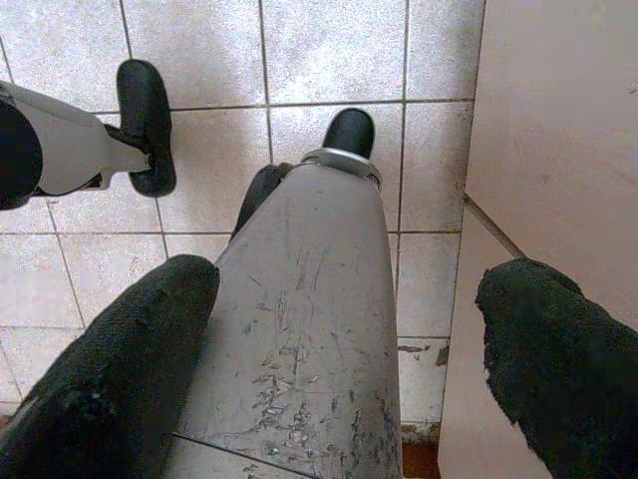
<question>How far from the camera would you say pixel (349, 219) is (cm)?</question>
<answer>The depth is 17.7 centimeters.</answer>
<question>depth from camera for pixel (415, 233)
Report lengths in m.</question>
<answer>I'd estimate 0.622 meters.</answer>
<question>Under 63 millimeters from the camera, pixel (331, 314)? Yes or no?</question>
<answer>no</answer>
